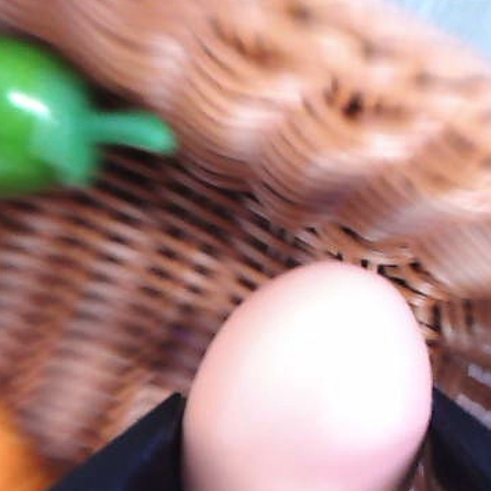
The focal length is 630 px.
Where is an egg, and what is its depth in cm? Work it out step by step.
Location: (309, 411)
Edges: (193, 387), (414, 463)
Size in the image = sqrt((414 - 193)^2 + (463 - 387)^2) = 234 px
True size ≈ 4.0 cm
Depth = focal length * true size / size in the image = 630 * 4.0 / 234 = 10.8 cm
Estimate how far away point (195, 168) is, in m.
0.149
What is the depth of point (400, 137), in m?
0.109
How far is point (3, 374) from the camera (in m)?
0.156
